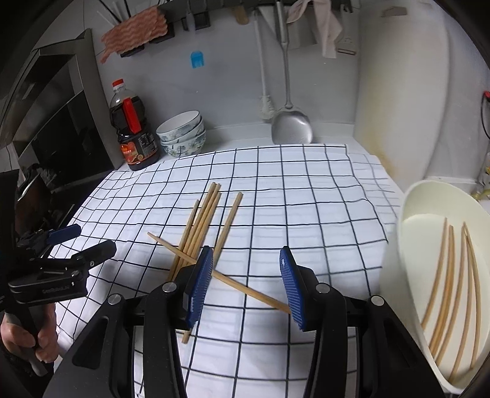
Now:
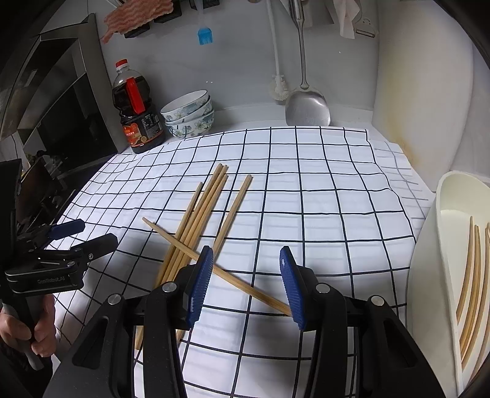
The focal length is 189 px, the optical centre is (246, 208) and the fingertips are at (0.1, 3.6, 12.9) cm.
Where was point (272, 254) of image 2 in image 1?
[262, 260]
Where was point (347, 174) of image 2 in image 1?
[327, 187]
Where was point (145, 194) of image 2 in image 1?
[146, 210]
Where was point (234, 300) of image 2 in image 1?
[232, 299]
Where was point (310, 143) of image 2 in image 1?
[293, 160]
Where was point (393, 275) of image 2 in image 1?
[367, 274]
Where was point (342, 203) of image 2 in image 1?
[322, 214]
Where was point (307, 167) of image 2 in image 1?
[290, 183]
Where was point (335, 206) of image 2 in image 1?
[315, 217]
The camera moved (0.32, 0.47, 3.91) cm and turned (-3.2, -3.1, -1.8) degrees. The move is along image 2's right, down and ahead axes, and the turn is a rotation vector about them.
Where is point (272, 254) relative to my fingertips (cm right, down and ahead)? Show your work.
In image 1: (262, 260)
Lens distortion: small
Corrected for the turn = (262, 260) rotated by (3.2, 3.1, 1.8) degrees = (271, 250)
Disparity in y = 250 - 254 = -4 px, too small to triangulate
Depth ≈ 18.4 cm
Right of the camera = (x - centre x) * depth / focal length = (272 - 246) * 18.4 / 189 = 2.5 cm
Down from the camera = (y - centre y) * depth / focal length = (254 - 208) * 18.4 / 189 = 4.5 cm
From the fingertips = (right, down, depth) - fingertips = (2.5, 4.5, 18.4) - (0.1, 3.6, 12.9) = (2.4, 0.9, 5.5) cm
Between the fingers? no
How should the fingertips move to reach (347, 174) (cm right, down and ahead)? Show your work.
In image 1: (327, 187)
Lens distortion: too large to triangulate
Depth ≈ 25.0 cm
Right of the camera ≈ 15.2 cm
Down from the camera ≈ -5.2 cm
From the fingertips = (right, down, depth) - fingertips = (15.2, -5.2, 25.0) - (0.1, 3.6, 12.9) = (15.1, -8.8, 12.1) cm
Between the fingers? no
